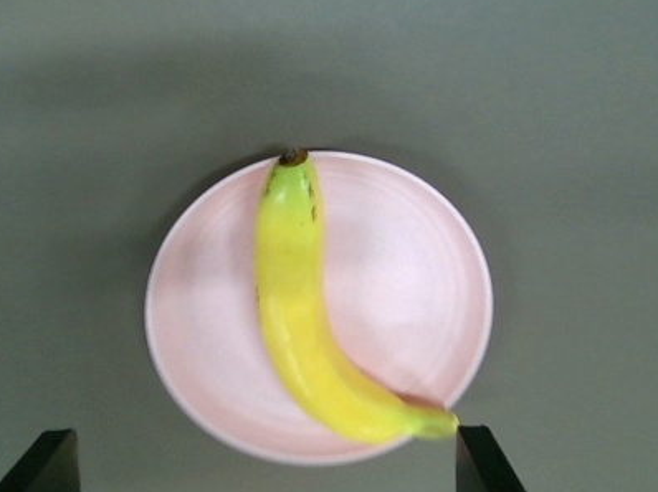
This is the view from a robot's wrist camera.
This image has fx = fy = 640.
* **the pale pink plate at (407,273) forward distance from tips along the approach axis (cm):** 21.8
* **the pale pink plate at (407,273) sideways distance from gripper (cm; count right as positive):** 7.1
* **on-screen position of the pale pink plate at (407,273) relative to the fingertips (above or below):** above
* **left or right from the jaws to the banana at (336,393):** right
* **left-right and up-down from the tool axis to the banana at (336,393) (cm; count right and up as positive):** (2.8, -7.5)
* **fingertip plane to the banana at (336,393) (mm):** 204
